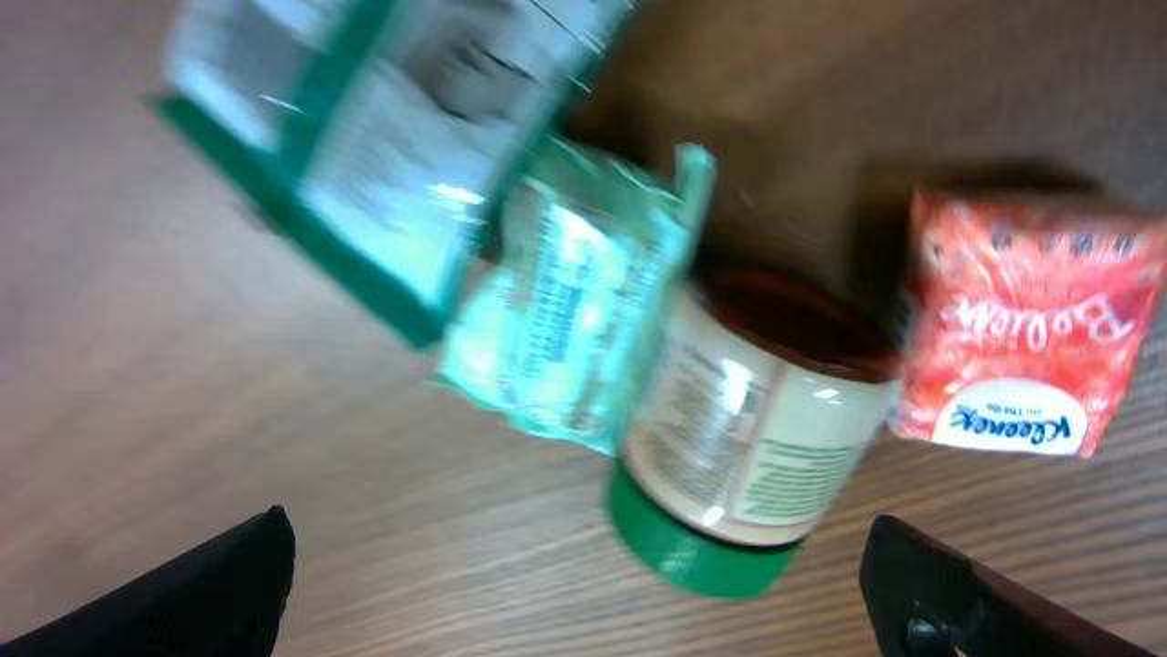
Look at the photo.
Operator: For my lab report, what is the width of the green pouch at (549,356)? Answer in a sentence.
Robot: From the image, the width of the green pouch at (549,356) is estimated at 2.0 inches.
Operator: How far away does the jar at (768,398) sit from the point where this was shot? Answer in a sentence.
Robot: Relative to the camera, the jar at (768,398) sits at a depth of 5.8 inches.
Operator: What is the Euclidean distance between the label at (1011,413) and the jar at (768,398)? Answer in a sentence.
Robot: The distance separating the label at (1011,413) and the jar at (768,398) is roughly 3.1 inches.
